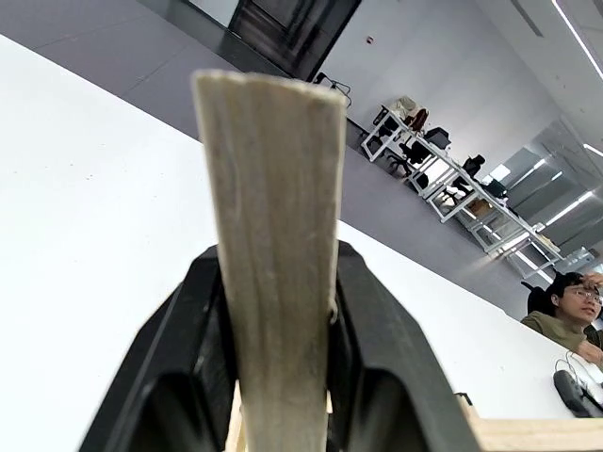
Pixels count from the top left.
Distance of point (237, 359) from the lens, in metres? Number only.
0.070
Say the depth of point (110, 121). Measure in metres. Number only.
0.363
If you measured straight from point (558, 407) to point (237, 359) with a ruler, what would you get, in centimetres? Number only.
88.4
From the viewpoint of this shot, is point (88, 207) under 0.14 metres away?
No.
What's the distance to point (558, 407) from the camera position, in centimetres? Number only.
62.7
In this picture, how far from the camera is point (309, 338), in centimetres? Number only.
6.6
